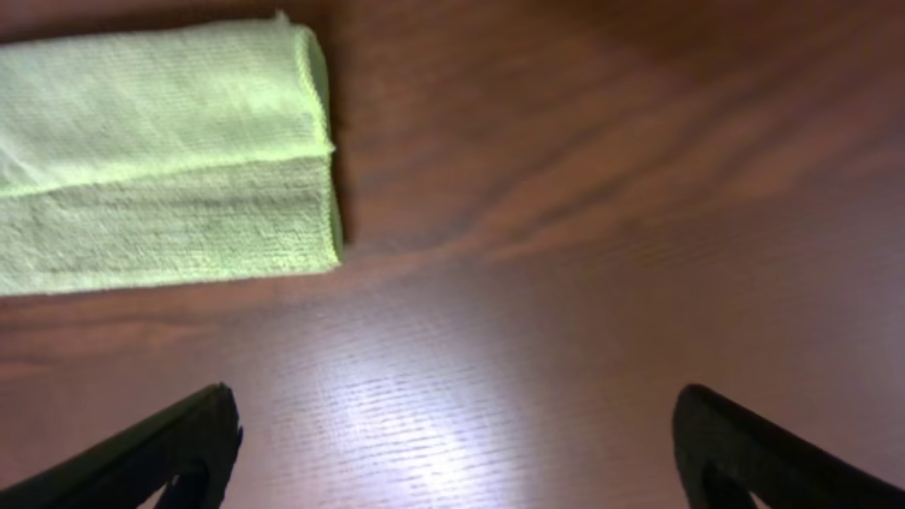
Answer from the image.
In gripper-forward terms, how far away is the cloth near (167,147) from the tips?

13.8 cm

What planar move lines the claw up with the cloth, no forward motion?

13.0 cm to the left, 2.8 cm up

